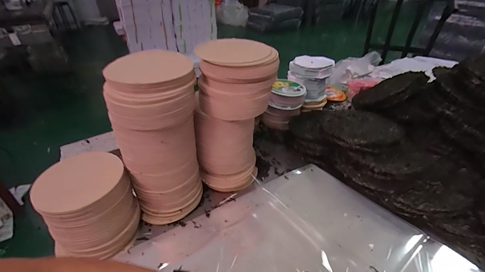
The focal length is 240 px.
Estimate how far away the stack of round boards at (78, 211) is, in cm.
50.4
